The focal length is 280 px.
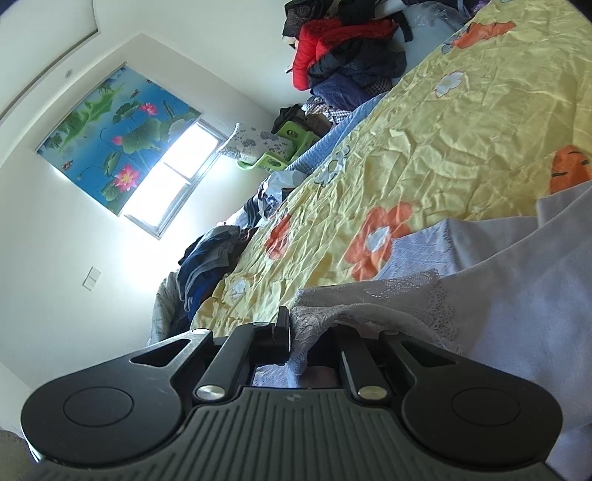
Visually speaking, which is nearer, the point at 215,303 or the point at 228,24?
the point at 215,303

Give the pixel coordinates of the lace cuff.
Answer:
(370, 296)

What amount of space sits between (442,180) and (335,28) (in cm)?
134.2

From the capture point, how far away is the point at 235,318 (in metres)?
0.528

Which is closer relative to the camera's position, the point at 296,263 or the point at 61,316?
the point at 296,263

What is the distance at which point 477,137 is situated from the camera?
8.60 inches

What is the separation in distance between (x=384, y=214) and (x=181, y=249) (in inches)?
81.69

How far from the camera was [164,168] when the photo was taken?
2151 mm

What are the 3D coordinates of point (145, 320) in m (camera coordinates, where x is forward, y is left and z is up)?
(1.890, 1.143, -0.573)

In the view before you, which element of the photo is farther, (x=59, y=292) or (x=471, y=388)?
(x=59, y=292)

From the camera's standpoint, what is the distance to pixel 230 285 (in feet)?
2.251

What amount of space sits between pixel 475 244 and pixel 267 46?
2463mm

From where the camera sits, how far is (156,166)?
2097mm

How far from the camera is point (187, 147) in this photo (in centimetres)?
226.6

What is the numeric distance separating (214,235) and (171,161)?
69.05 inches

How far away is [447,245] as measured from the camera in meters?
0.187

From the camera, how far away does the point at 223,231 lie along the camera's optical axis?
0.838 meters

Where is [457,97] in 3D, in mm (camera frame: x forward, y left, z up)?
(282, -222, 202)
